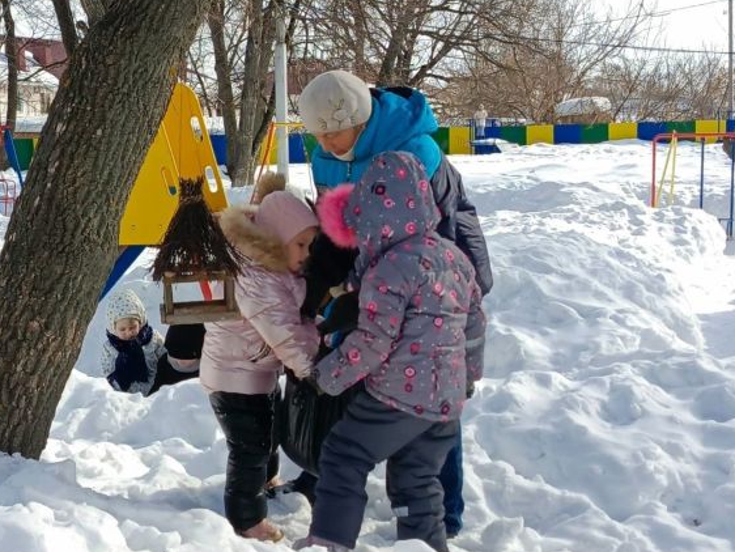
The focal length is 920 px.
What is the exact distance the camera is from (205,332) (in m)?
3.54

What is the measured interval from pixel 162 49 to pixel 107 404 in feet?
7.67

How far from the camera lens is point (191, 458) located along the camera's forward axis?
4217mm

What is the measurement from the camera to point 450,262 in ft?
9.75

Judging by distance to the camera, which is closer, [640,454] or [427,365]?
[427,365]

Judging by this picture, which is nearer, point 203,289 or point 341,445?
point 341,445

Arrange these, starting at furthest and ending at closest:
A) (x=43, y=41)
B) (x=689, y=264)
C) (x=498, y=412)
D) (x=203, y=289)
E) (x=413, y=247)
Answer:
(x=43, y=41) > (x=689, y=264) > (x=498, y=412) > (x=203, y=289) > (x=413, y=247)

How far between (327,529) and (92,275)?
120 centimetres

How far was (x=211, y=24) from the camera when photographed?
13.9 metres

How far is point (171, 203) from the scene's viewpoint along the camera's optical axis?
597cm

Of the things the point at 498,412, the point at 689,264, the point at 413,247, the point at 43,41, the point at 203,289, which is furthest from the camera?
the point at 43,41

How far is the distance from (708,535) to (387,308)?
156cm

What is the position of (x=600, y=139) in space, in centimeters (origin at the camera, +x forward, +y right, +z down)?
(3299, 836, -490)

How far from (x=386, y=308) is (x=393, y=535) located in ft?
3.53

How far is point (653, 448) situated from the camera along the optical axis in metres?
4.05

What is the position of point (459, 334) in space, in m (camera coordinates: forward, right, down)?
(3.02, 0.30, 0.19)

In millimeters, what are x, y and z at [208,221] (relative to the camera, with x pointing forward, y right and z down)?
(3121, -545, -186)

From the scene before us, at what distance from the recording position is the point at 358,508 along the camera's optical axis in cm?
306

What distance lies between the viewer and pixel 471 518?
368 centimetres

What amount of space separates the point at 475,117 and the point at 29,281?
33433 mm

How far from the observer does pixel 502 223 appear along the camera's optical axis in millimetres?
10027

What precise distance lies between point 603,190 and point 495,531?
10319 millimetres

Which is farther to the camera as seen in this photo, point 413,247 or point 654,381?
point 654,381
